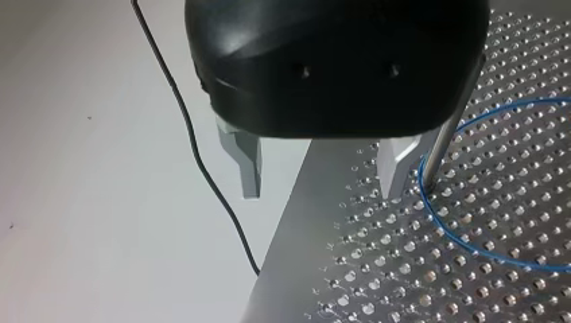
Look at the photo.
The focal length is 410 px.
The distance from the camera to the surface at [455, 190] is 0.37 m.
Of the surface at [531, 69] and the surface at [323, 248], the one farther from the camera is the surface at [531, 69].
The distance between the lens and the surface at [539, 84] is 0.42 m.
